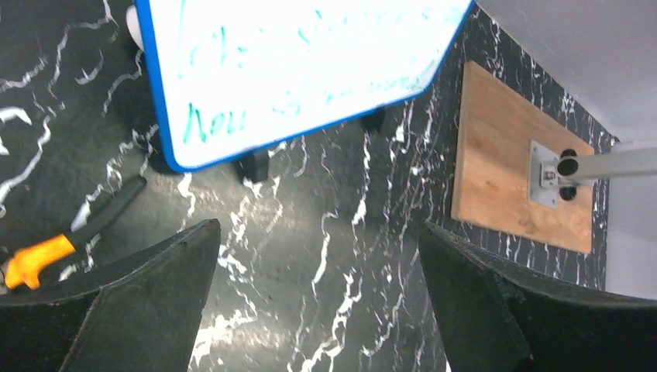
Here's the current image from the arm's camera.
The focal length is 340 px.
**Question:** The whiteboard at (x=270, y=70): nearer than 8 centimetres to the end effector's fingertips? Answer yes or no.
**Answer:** No

